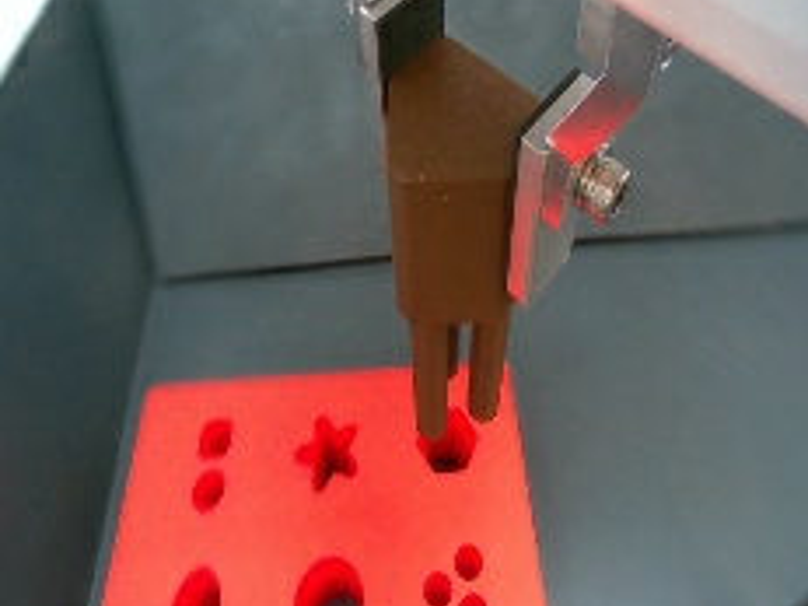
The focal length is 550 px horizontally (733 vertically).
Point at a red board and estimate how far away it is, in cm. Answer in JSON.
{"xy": [253, 513], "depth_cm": 30.2}
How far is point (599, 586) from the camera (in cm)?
33.7
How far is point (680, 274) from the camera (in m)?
0.461
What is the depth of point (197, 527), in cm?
29.8
